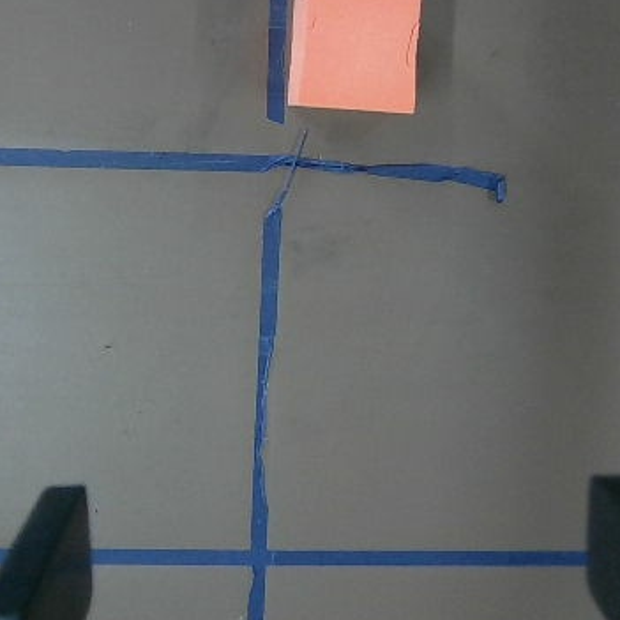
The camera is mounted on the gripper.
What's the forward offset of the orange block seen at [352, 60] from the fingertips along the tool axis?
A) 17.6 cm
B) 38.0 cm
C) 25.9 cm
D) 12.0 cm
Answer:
C) 25.9 cm
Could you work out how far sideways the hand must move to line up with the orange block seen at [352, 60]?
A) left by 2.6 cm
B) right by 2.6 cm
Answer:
B) right by 2.6 cm
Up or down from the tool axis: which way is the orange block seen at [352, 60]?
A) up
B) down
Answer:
A) up
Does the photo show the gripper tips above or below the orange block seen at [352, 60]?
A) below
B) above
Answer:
A) below
